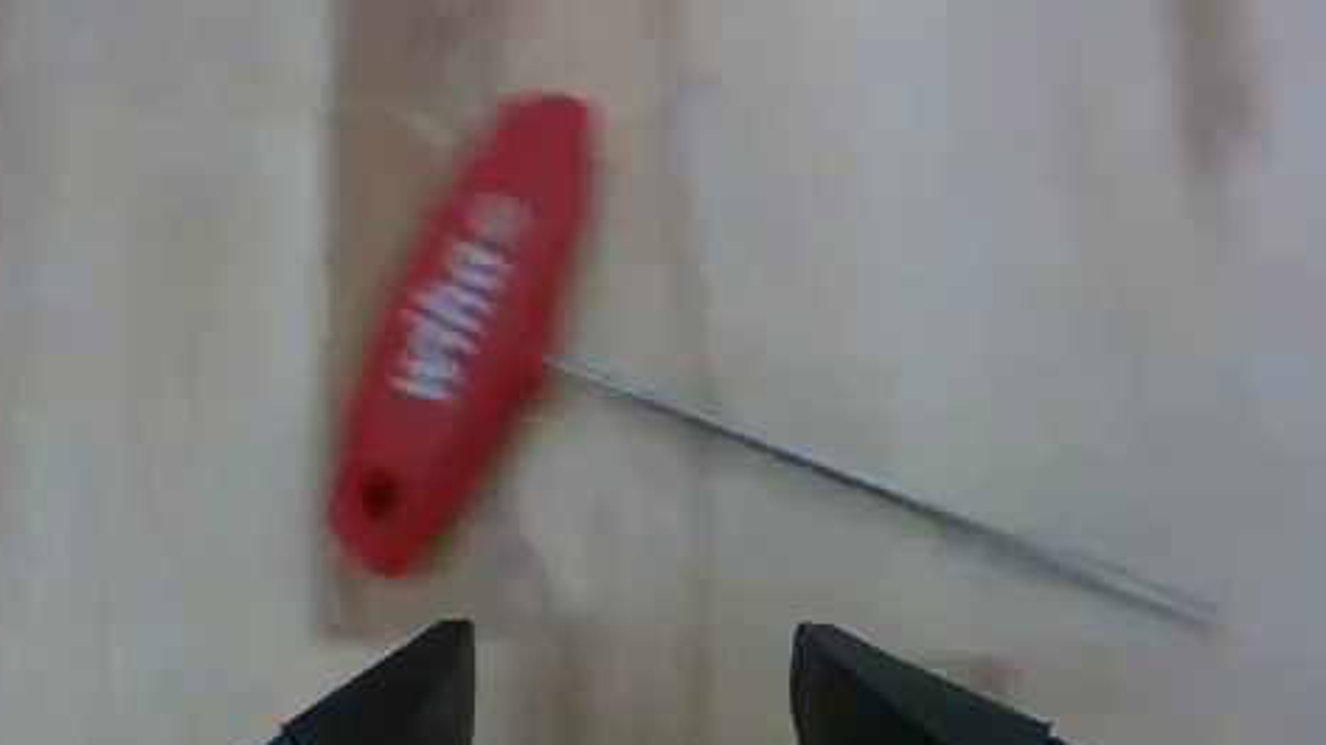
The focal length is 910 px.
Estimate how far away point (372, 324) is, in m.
0.150
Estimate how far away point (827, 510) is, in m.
0.134
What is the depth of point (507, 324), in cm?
13.2
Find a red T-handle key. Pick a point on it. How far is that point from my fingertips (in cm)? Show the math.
Where the fingertips would meet: at (635, 668), depth ≈ 11.0 cm
Red T-handle key: at (464, 333), depth ≈ 13.2 cm
Forward = object depth - fingertip depth = 13.2 - 11.0 = 2.2 cm
Right of the fingertips ≈ -2.3 cm
Down from the fingertips ≈ -4.5 cm
Straight-line distance = √(forward² + right² + down²) = √(2.2² + (-2.3)² + (-4.5)²) = 5.5 cm
